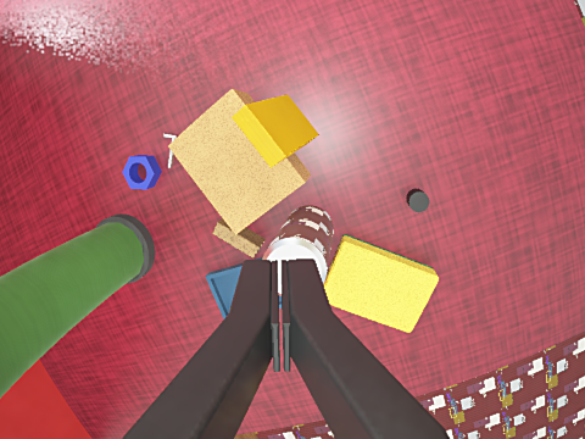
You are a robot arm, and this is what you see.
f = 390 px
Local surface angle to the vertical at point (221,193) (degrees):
90°
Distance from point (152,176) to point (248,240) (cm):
13.5 centimeters
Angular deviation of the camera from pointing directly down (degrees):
16°
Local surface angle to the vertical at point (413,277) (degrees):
89°
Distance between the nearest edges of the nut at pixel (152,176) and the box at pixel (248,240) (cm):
9.6 centimeters
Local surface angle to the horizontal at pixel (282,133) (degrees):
75°
